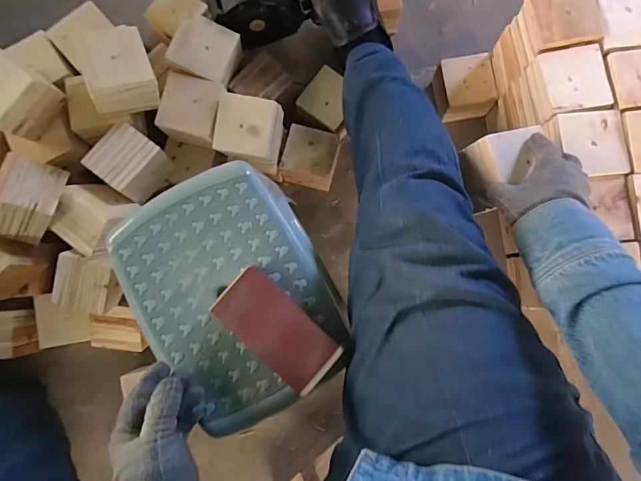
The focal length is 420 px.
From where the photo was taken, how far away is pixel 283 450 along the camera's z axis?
78.8 centimetres

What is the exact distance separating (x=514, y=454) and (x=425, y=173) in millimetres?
304

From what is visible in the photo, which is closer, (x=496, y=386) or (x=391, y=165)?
(x=496, y=386)

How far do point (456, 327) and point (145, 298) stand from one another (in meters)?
0.371

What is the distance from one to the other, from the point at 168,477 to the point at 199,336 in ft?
0.531

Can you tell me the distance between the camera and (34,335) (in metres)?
0.815

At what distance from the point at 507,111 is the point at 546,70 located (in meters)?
0.130

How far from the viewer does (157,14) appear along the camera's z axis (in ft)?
2.686

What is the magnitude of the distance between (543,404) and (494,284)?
0.406 feet

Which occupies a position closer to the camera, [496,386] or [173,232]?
[496,386]

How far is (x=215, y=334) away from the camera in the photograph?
1.703ft

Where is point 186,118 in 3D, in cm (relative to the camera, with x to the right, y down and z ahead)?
(-22.4, -20.5, 70.7)

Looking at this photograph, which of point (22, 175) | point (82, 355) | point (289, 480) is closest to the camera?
point (22, 175)

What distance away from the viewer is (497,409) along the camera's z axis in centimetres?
38.0

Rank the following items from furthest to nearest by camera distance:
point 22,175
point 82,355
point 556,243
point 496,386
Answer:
1. point 82,355
2. point 22,175
3. point 556,243
4. point 496,386

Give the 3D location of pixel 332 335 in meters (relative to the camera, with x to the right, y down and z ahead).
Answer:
(0.014, 0.113, 0.497)

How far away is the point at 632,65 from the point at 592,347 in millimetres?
447

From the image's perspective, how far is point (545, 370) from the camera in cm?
42.5

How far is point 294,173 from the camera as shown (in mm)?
769

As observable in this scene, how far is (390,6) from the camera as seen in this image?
0.797 m

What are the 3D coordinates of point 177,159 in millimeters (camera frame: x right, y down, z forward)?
(-266, -151, 787)

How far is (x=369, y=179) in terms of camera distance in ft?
1.796

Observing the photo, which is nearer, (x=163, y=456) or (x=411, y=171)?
(x=163, y=456)
